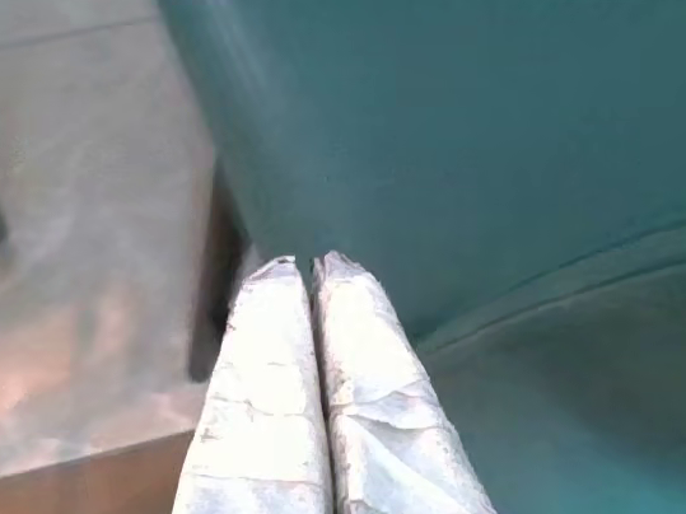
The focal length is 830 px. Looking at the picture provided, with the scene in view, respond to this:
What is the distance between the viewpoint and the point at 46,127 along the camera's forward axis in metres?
1.04

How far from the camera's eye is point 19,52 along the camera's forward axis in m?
1.11

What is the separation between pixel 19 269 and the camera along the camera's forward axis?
0.92m

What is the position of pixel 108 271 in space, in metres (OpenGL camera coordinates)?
(-0.272, -0.016, -0.930)

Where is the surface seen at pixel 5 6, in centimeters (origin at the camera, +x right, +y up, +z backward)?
(-48.4, 35.8, -115.8)

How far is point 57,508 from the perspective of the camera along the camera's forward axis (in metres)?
0.77

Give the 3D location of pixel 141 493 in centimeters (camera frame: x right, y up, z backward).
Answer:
(-20.2, -23.5, -79.1)

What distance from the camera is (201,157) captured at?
104.1 cm

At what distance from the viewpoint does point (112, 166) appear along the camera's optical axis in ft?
3.34

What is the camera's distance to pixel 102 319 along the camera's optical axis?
0.89m

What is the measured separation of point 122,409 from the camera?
83.7 centimetres

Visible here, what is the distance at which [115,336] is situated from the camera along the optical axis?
34.80 inches
